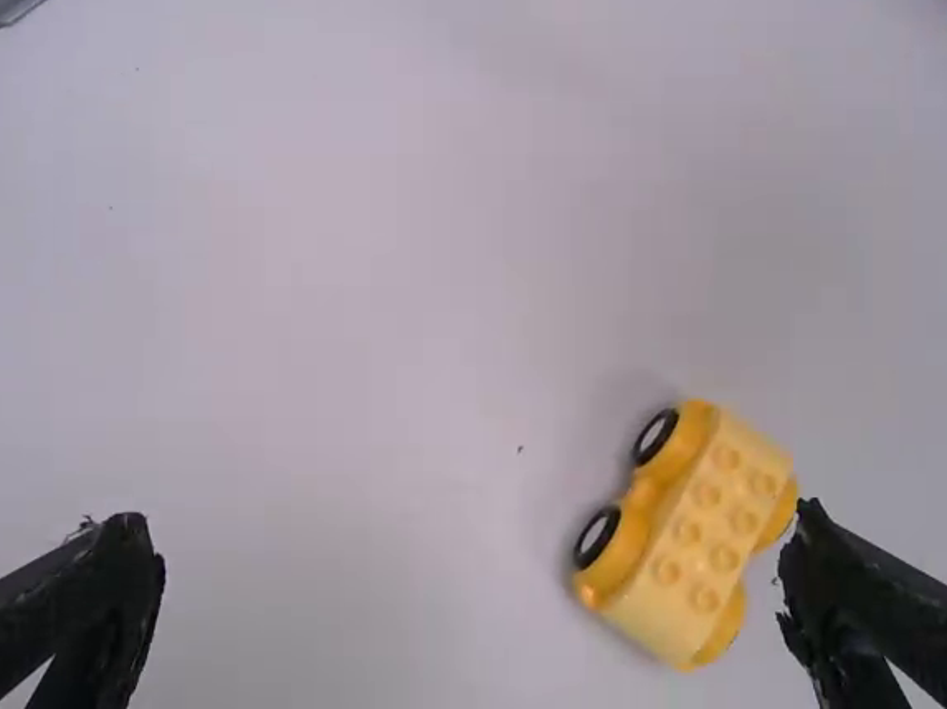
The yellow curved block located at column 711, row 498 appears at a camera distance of 23.5 centimeters.
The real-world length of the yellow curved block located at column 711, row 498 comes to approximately 8.9 centimeters.
